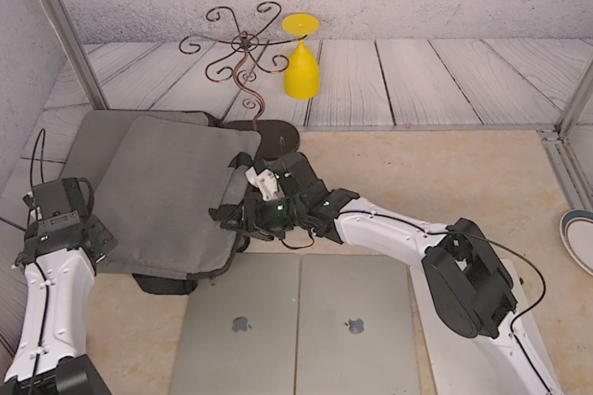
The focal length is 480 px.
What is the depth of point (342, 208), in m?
0.738
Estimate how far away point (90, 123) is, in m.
1.153
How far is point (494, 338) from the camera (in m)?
0.603
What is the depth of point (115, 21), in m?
1.041
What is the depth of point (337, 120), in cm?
125.5
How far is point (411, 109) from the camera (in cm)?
123.8
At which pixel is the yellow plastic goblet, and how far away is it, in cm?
(301, 69), 101.0 cm
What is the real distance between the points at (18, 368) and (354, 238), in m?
0.449
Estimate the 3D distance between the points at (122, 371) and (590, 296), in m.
0.897
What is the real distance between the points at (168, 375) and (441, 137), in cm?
82.6
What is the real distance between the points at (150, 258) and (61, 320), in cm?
38.7
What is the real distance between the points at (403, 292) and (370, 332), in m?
0.109
